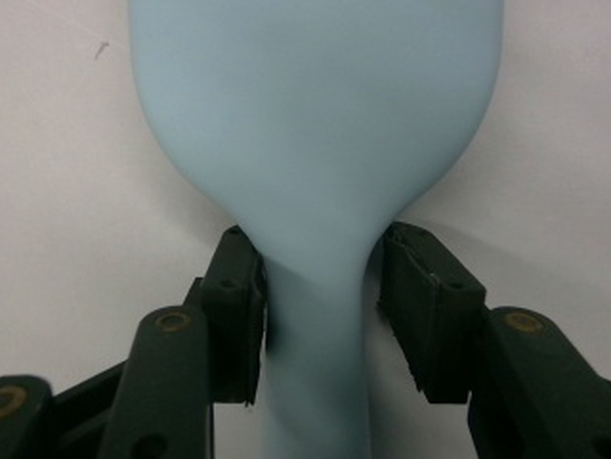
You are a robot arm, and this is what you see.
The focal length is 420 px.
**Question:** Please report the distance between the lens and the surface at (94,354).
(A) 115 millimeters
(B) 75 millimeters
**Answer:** (A)

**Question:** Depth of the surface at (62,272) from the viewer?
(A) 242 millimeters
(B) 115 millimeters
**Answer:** (B)

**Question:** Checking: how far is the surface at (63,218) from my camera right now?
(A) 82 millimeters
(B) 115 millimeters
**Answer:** (B)

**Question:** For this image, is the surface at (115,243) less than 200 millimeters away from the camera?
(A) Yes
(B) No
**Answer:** (A)

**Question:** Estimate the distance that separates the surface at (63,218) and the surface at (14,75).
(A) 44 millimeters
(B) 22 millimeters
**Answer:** (A)

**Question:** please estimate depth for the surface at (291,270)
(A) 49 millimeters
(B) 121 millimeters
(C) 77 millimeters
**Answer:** (C)

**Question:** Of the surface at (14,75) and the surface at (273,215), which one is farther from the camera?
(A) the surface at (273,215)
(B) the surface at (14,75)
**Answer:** (B)

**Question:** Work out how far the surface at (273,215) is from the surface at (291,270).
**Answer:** 11 millimeters

